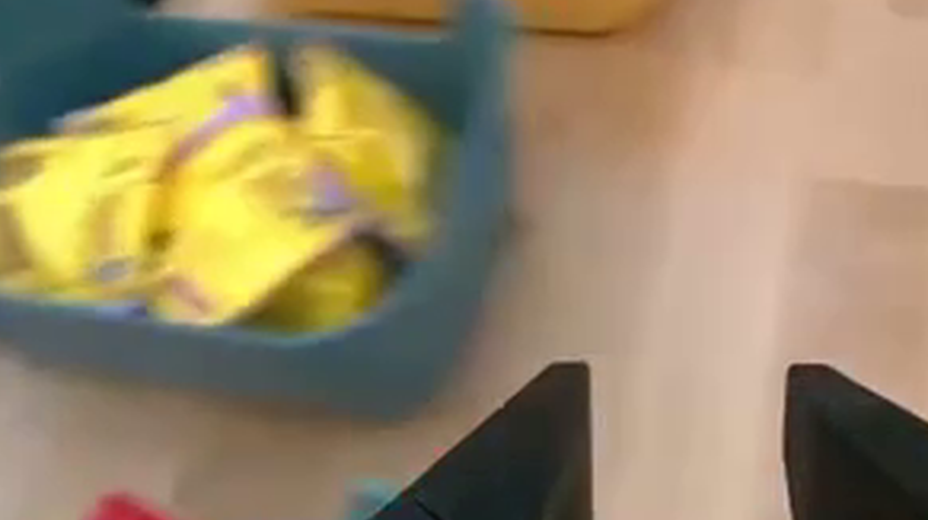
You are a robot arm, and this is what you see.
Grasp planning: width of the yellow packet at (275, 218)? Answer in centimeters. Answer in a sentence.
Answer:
The real width of the yellow packet at (275, 218) is roughly 6.5cm.
